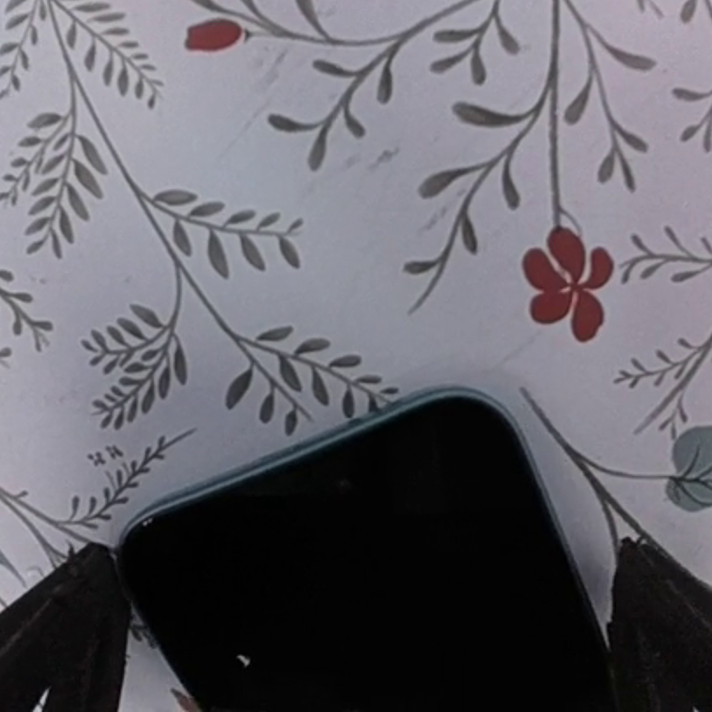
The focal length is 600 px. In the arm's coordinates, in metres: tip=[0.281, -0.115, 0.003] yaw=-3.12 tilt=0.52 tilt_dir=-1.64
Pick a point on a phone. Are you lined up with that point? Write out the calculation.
Phone: pixel (380, 567)
Spot straight below the gripper: (367, 583)
Offset right in the image ~ 0.002 m
Offset up in the image ~ 0.003 m
Image right, in the arm's axes = (cos(yaw), sin(yaw)) = (cos(-3.12), sin(-3.12)) = (-1.000, -0.022)
Image up, in the arm's axes = (-sin(yaw), cos(yaw)) = (0.022, -1.000)
Move = offset right * image right + offset up * image up = 0.002 * (-1.000, -0.022) + 0.003 * (0.022, -1.000) = (-0.002, -0.003) m
New position = tip + move = (0.281, -0.115) + (-0.002, -0.003) = (0.279, -0.118) m
Distance to move = sqrt((-0.002)**2 + (-0.003)**2) = 0.004 m
Lined up (within 0.02 m)? 0.004 < 0.02, so yes
